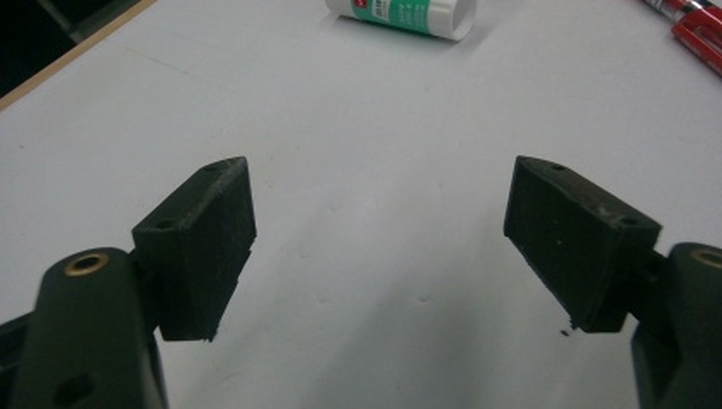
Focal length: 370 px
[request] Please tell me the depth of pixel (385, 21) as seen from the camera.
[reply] ~21.4 cm
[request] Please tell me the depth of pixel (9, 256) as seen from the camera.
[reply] ~19.8 cm
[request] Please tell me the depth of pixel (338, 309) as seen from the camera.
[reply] ~13.3 cm
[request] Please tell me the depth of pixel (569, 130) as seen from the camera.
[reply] ~15.0 cm
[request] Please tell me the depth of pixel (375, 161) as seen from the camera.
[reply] ~16.8 cm
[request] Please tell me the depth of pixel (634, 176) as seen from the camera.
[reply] ~13.1 cm
